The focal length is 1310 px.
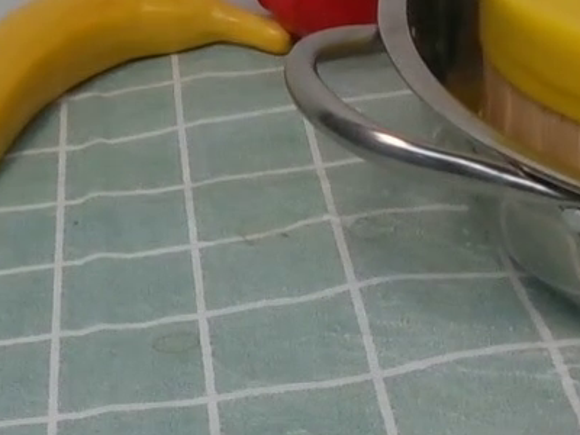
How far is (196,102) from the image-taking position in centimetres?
50.8

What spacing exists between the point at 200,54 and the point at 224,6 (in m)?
0.021

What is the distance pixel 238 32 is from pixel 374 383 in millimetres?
214

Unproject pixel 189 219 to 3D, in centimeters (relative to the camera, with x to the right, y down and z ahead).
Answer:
(-3.3, 0.1, 44.1)

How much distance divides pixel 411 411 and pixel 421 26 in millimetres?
122

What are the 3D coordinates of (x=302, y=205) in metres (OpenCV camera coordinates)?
(0.004, -0.004, 0.443)

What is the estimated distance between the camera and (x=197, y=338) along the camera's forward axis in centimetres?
38.9

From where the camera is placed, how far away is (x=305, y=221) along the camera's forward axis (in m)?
0.435

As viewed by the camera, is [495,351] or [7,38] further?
[7,38]

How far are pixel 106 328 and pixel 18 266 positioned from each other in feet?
0.161

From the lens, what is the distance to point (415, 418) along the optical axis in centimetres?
35.5

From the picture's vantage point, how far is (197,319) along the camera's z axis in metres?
0.396

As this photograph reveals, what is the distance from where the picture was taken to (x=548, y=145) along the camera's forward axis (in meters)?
0.368

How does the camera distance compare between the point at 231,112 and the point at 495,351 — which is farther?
the point at 231,112

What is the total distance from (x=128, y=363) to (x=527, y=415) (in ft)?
0.366

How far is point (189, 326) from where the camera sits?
1.292 ft

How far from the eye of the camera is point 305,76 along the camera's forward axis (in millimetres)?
364

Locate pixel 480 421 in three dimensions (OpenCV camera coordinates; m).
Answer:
(0.049, 0.053, 0.353)

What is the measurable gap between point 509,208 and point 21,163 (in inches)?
8.03

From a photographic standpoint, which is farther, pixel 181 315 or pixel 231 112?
pixel 231 112

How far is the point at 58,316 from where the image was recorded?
40.3 centimetres
